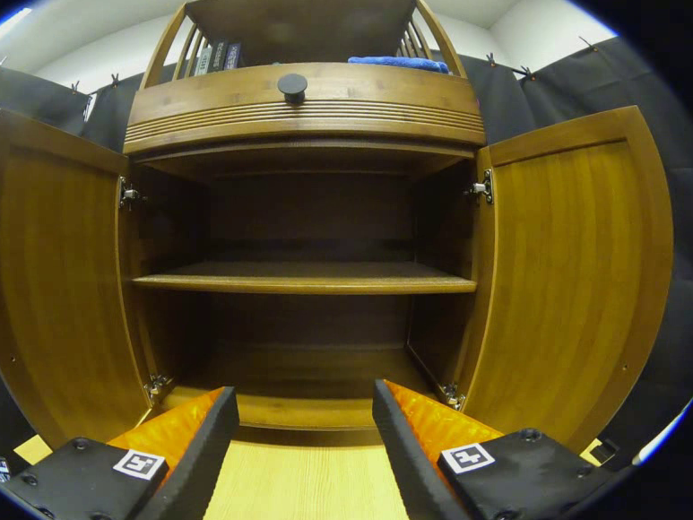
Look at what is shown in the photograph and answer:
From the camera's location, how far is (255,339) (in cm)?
78.2

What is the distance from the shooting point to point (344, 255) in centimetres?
75.1

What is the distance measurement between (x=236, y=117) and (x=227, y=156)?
81 mm

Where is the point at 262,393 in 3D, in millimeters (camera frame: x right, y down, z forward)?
(-170, 324, 531)

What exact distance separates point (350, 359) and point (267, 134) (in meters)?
0.647

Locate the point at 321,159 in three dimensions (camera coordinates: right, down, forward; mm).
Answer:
(-39, -204, 481)

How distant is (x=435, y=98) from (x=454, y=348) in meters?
0.491

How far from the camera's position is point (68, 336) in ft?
0.682

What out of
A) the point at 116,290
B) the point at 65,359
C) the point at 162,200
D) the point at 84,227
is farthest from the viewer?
the point at 162,200

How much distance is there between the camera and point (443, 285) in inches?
15.94

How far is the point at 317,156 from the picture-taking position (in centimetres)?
45.5

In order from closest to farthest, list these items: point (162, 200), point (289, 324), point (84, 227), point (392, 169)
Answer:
point (84, 227) → point (162, 200) → point (392, 169) → point (289, 324)

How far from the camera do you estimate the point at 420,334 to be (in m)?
0.713

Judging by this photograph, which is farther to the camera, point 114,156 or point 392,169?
point 392,169

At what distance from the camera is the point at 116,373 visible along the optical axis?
29.7cm

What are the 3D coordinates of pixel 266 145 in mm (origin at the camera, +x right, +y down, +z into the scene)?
(-108, -188, 370)

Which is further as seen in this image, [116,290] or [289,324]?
[289,324]

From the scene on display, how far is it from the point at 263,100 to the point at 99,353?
48.3 cm

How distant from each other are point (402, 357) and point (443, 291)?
0.438 m

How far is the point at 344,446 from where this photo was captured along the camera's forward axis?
48.7 cm

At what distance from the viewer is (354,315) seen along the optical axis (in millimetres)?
794

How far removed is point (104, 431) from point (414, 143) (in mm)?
664

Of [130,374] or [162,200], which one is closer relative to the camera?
[130,374]
